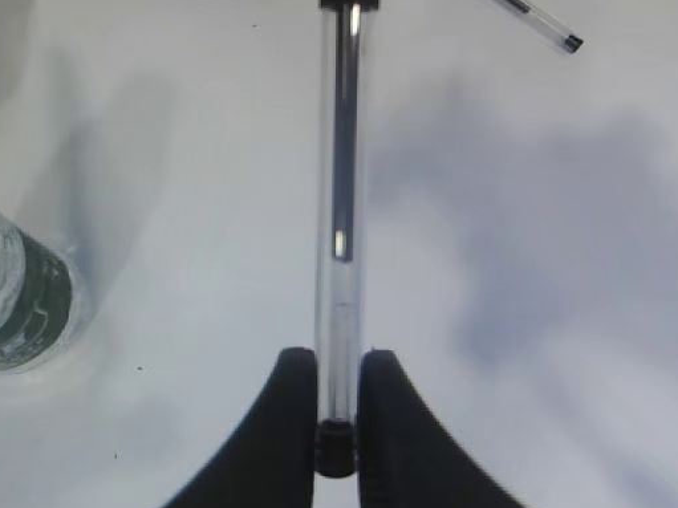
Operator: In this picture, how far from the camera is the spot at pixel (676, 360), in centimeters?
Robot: 34
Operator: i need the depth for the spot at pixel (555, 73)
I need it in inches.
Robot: 15
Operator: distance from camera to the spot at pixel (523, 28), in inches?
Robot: 15
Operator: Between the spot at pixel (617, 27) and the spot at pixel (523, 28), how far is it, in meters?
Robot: 0.06
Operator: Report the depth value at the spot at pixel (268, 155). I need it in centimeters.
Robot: 35
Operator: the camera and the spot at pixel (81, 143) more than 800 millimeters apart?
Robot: nope
